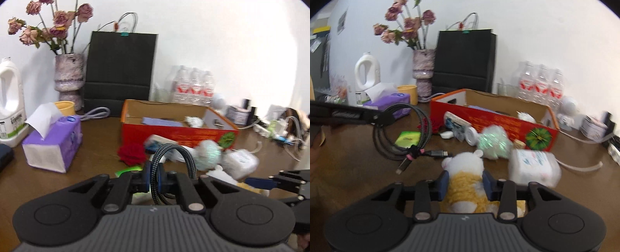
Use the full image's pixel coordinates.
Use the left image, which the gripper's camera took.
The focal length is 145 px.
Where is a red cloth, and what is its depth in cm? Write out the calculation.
Pixel: (131, 153)
Edges: (119, 156), (145, 152)
Size in the image = √((145 - 119)² + (156 - 152)²) = 26 px
Actual size ≈ 5.7 cm
Distance from the camera = focal length × actual size / size in the image = 145 × 5.7 / 26 = 31.8 cm
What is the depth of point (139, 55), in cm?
47.6
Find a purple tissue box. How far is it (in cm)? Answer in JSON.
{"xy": [52, 147], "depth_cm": 21.1}
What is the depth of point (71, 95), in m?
0.502
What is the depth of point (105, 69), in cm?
47.8
